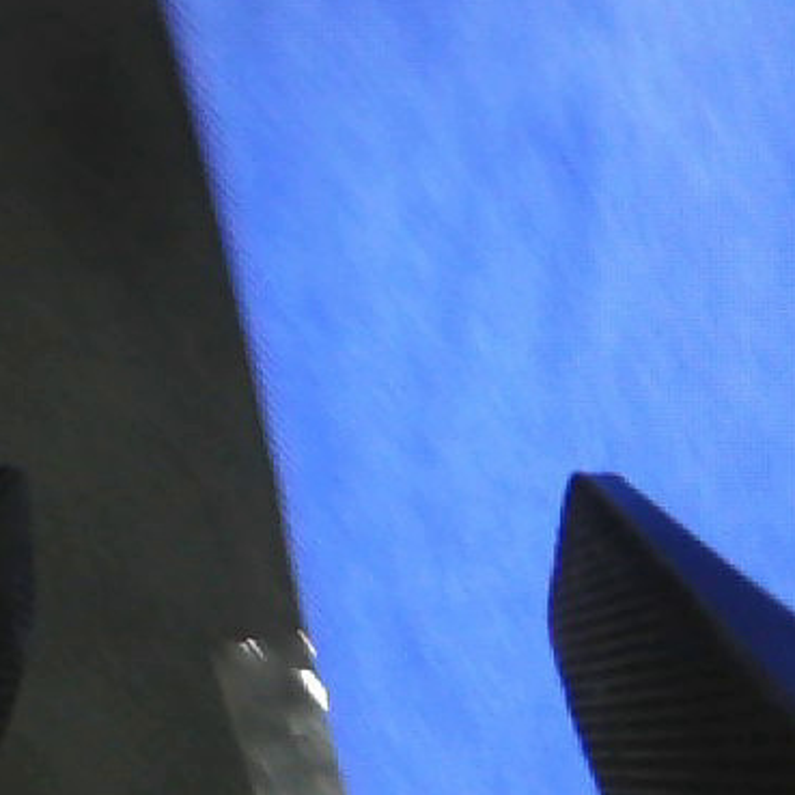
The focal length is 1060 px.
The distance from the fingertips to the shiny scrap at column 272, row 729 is 22.7 cm.
